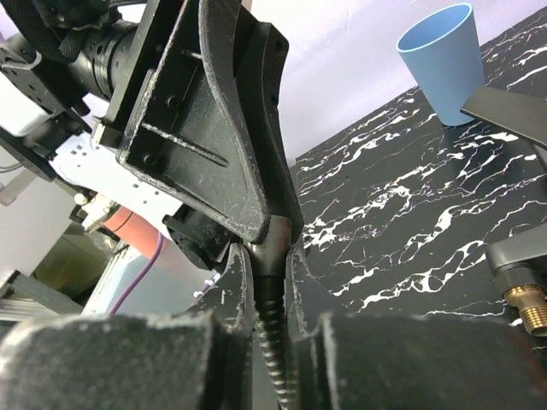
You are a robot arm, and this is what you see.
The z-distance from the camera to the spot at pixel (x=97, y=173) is 0.43 m.
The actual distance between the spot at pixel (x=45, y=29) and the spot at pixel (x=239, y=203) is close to 0.18 m.
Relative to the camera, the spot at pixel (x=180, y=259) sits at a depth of 0.67 m.
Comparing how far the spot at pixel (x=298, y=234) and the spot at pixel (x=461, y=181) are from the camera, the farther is the spot at pixel (x=461, y=181).
